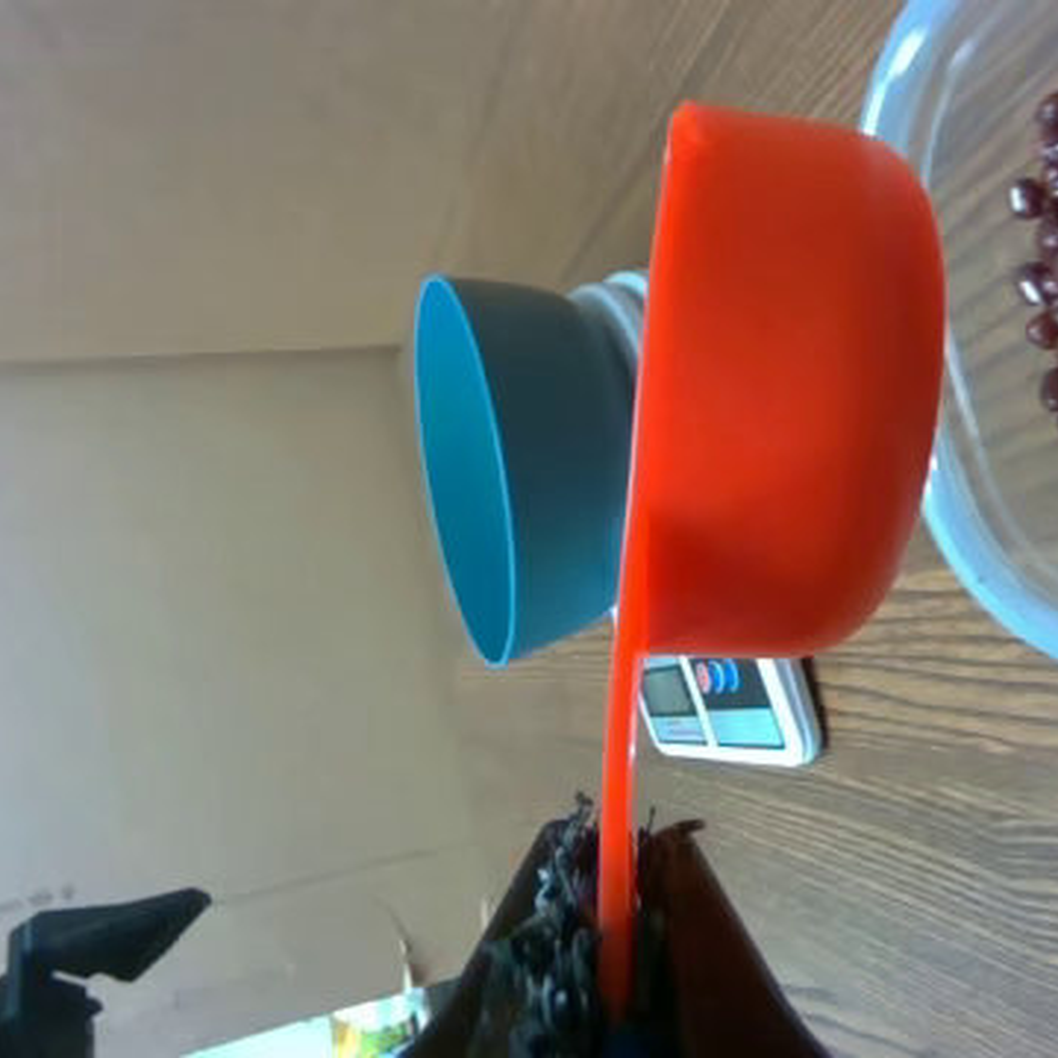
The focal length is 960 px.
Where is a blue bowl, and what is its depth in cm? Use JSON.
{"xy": [521, 371], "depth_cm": 33.8}
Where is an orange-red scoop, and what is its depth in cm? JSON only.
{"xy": [789, 377], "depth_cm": 9.4}
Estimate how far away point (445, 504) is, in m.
0.48
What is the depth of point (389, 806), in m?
1.17
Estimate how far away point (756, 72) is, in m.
0.34
